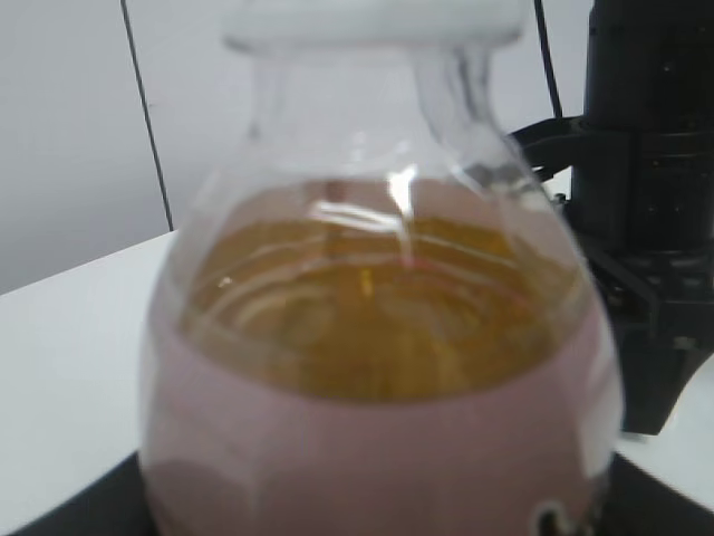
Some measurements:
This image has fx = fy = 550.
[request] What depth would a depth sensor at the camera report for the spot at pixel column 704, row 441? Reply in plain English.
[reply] Estimated at 23.9 cm.
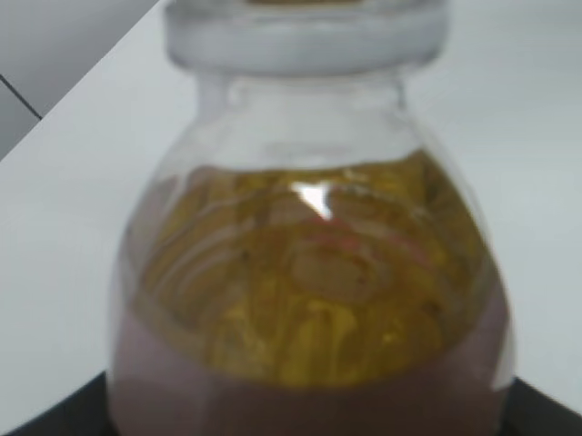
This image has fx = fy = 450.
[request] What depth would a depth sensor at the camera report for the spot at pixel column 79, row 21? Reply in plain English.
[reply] Estimated at 51.3 cm.
